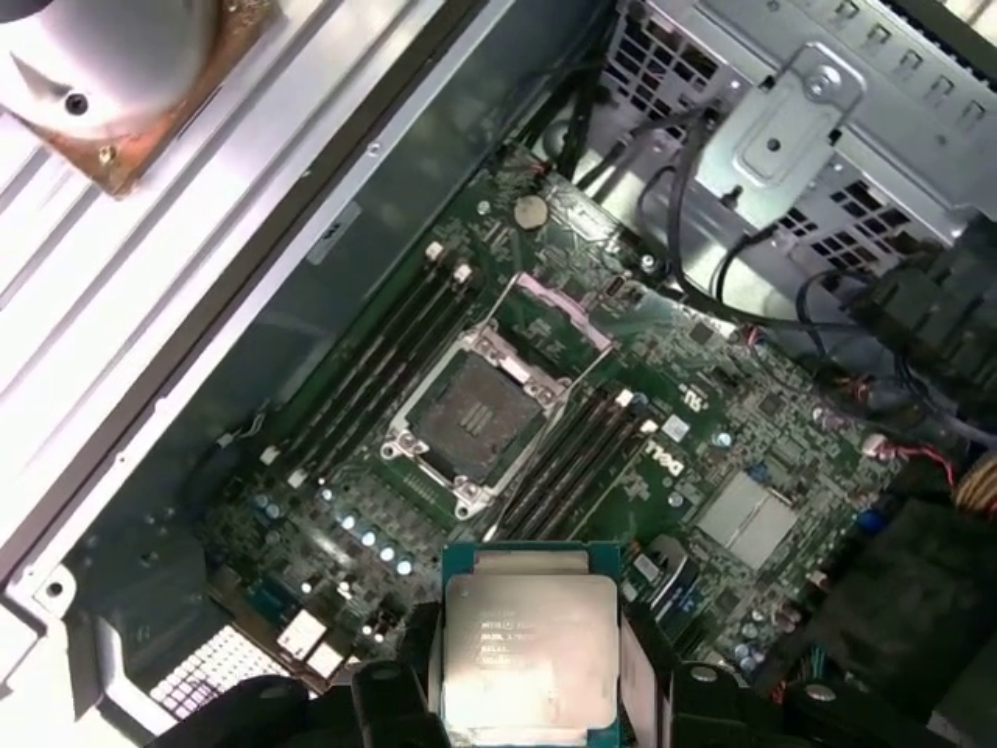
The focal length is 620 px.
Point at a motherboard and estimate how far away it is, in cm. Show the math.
Location: (517, 393)
Endpoints: (339, 340), (731, 666)
Span in the image = √((731 - 339)² + (666 - 340)²) = 510 px
True span ≈ 29.6 cm
Distance from the camera = focal length · true span / span in the image = 620 · 29.6 / 510 = 36.0 cm
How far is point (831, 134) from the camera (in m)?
0.289
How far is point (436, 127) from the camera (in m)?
0.245
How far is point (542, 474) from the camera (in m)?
0.359
